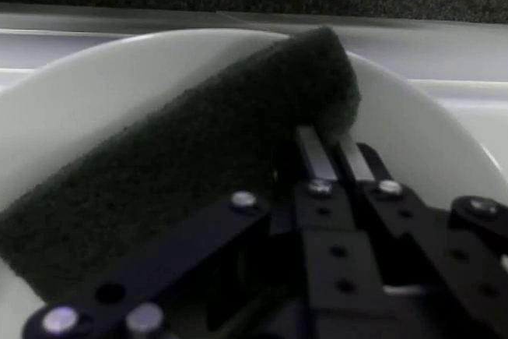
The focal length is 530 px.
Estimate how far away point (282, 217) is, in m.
0.12
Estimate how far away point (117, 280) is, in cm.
9.7
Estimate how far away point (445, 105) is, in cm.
19.2
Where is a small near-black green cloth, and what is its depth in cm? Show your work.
Position in the image: (193, 154)
Opposite edges: (8, 264), (351, 67)
Size in pixels = √((351 - 8)² + (264 - 67)²) = 396 px
True size ≈ 12.3 cm
Distance = focal length × true size / size in pixels = 530 × 12.3 / 396 = 16.5 cm
